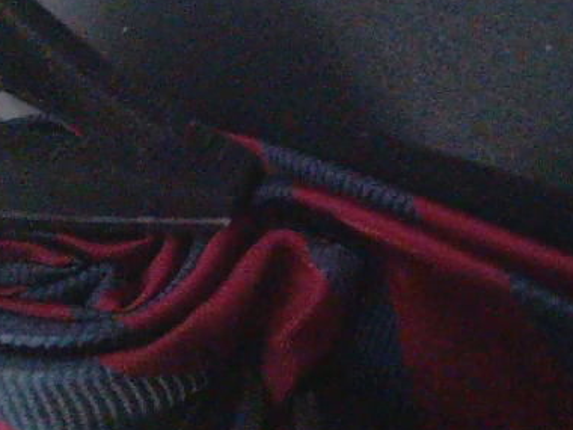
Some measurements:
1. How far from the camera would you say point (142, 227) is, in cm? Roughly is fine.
Roughly 8 centimetres.
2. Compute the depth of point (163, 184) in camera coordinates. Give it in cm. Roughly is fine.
Roughly 8 centimetres from the viewpoint.
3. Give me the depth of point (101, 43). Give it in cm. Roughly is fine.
Around 12 centimetres.
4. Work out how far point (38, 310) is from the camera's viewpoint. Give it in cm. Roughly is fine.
About 8 centimetres.
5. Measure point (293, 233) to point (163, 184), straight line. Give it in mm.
They're about 20 millimetres apart.
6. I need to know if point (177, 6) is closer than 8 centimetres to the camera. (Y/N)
N
